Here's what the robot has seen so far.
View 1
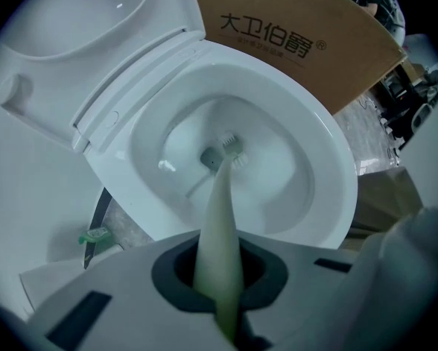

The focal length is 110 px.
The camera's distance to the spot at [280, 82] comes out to 14.3 cm.
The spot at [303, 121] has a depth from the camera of 15.9 cm.
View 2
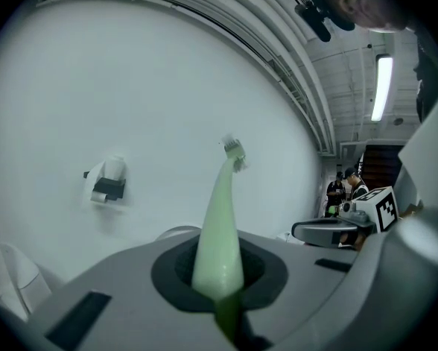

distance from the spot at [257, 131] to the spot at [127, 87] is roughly 96.4 cm
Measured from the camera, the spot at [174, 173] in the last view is 55.5 cm away.
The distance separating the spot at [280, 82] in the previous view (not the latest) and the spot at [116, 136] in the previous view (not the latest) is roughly 28.1 cm.
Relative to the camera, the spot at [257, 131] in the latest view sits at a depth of 91.5 cm.
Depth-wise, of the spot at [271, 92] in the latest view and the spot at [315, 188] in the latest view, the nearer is the spot at [271, 92] in the latest view.
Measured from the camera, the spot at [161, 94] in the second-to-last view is 15.3 cm away.
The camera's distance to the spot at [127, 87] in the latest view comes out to 37.0 cm.
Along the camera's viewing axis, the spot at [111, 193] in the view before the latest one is 12.1 cm out.
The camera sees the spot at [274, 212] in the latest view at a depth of 113.8 cm.
